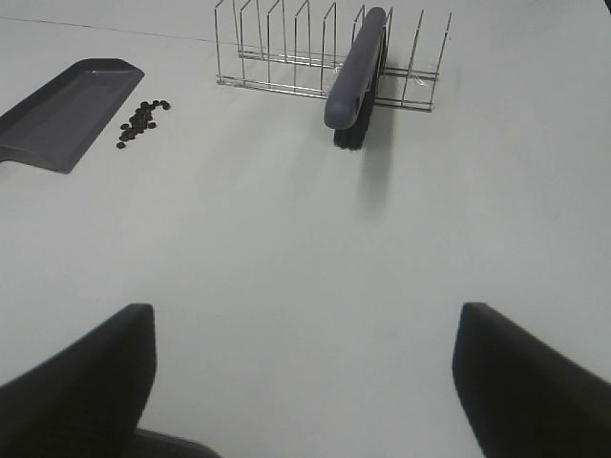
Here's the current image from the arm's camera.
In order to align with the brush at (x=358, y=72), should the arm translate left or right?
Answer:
Should be right.
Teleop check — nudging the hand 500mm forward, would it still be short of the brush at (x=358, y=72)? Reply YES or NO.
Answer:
NO
